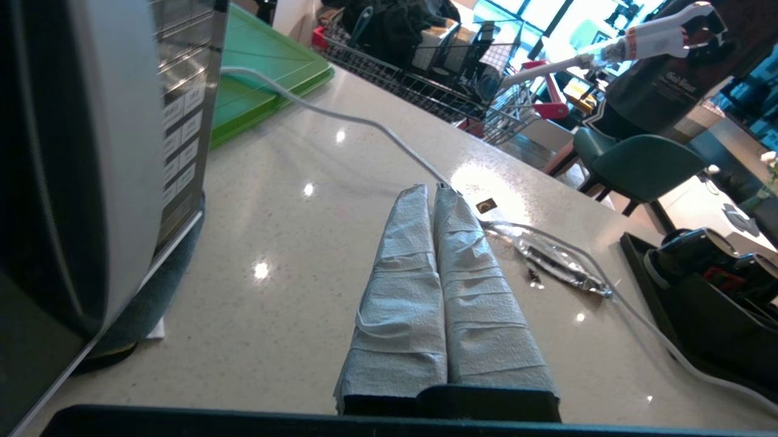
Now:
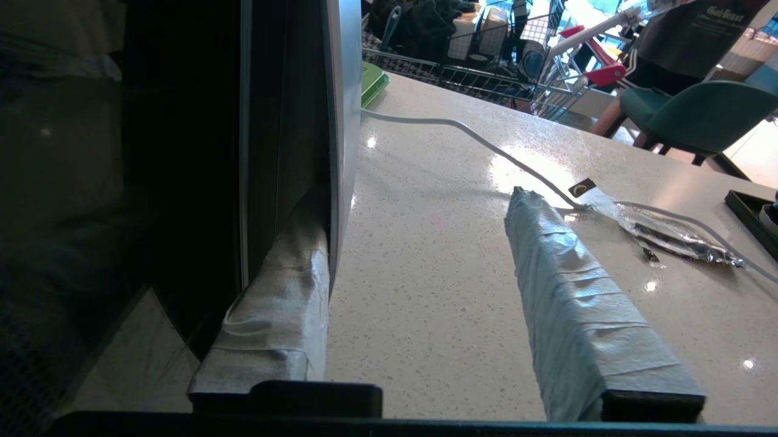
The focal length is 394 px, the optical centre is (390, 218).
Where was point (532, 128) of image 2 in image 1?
[463, 145]
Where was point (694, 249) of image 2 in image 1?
[575, 277]
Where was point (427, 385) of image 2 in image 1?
[280, 355]
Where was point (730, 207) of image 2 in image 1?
[622, 248]
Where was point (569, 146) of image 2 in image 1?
[493, 168]
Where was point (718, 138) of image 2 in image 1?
[651, 187]
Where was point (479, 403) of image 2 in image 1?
[325, 378]
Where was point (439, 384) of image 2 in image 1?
[292, 356]
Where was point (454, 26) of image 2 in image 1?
[421, 37]
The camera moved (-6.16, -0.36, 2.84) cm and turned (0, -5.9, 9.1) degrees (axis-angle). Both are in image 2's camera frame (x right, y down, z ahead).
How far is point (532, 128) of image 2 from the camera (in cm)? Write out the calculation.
Same point in image 1: (463, 145)
Lens distortion: small
With the camera's turn undone = (463, 145) rotated by (0, 5.9, -9.1) degrees = (493, 129)
Shift in x = 493 - 532 = -39 px
Pixels from centre = 493 - 390 = 103 px
Depth = (focal length · move right - pixels from centre · move ahead) / shift = (394 · (-6.16) - 103 · 2.84) / (-39) = (-2427.04 - 292.52) / (-39) = -2719.56 / (-39) = 69.7 cm
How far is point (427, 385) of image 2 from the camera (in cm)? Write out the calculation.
Same point in image 1: (280, 355)
Lens distortion: small
With the camera's turn undone = (280, 355) rotated by (0, 5.9, -9.1) degrees = (345, 364)
Shift in x = 345 - 427 = -82 px
Pixels from centre = 345 - 390 = -45 px
Depth = (focal length · move right - pixels from centre · move ahead) / shift = (394 · (-6.16) - (-45) · 2.84) / (-82) = (-2427.04 - (-127.8)) / (-82) = -2299.24 / (-82) = 28.0 cm
